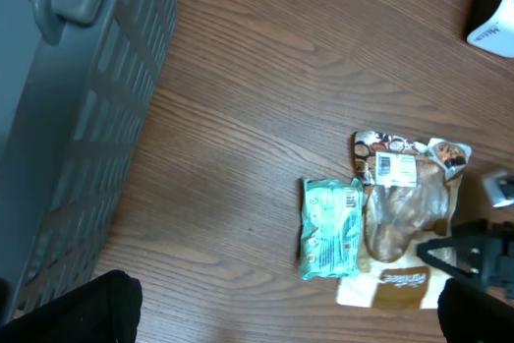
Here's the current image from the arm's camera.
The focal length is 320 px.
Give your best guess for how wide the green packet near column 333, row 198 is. Around 7.0 centimetres.
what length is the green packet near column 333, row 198 Around 11.4 centimetres.
